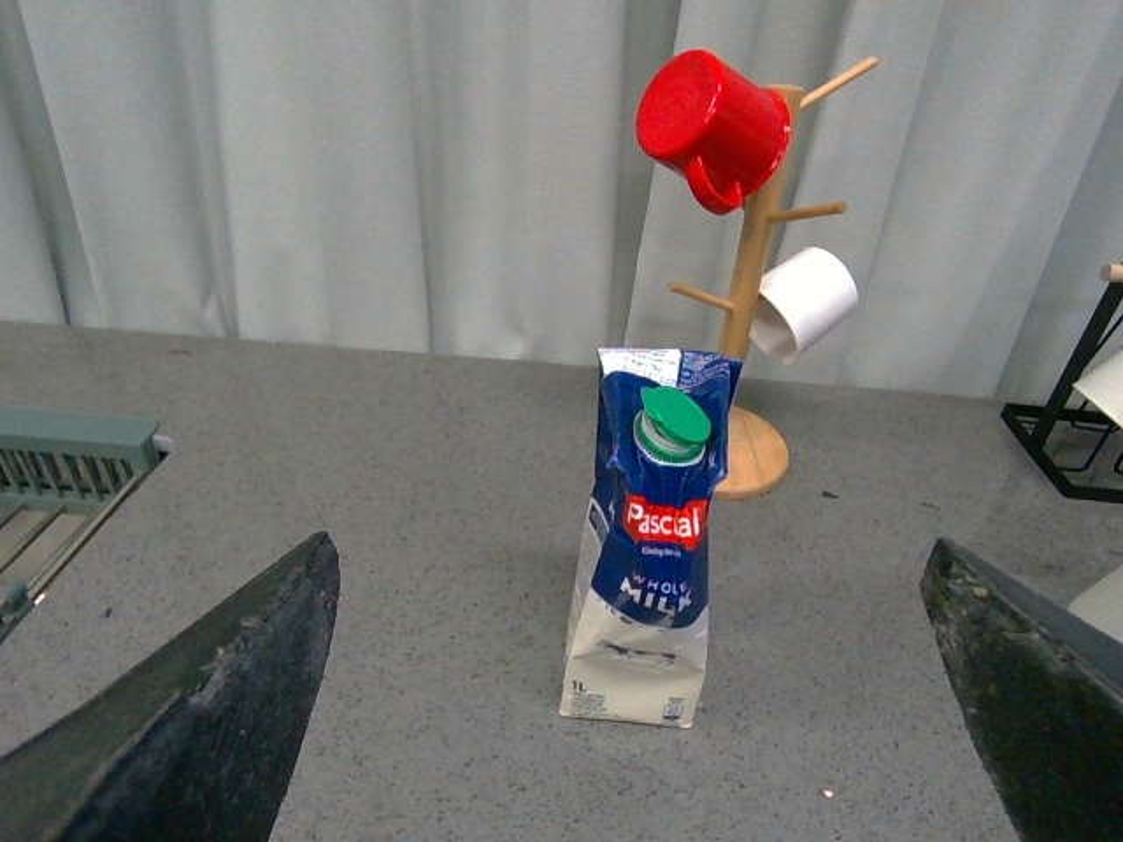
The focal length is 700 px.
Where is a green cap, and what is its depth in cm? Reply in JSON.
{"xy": [672, 425], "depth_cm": 28.8}
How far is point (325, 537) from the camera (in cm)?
10.1
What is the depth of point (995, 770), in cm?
8.5
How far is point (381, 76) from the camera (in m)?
0.58
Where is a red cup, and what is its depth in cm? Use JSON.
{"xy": [715, 127], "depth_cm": 40.0}
